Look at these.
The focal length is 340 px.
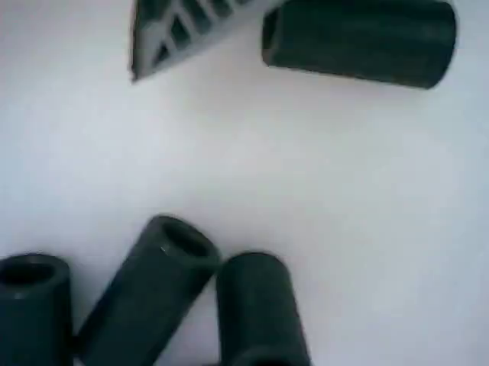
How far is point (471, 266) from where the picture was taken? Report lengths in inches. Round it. 5 inches.
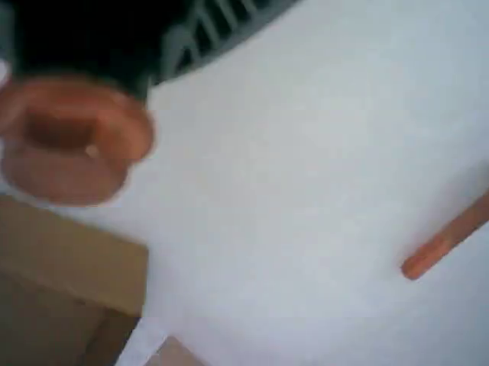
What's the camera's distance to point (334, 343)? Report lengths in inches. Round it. 10 inches.
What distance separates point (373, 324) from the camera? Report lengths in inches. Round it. 10 inches.
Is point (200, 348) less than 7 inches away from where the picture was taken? No.
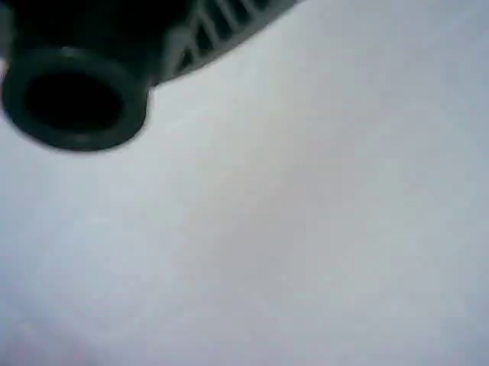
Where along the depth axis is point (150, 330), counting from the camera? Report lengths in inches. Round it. 12 inches.
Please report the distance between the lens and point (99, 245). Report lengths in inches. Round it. 13 inches.
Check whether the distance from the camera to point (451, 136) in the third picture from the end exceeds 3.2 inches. Yes.
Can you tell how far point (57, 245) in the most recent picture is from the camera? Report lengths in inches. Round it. 12 inches.
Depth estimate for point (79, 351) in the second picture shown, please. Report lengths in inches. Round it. 9 inches.
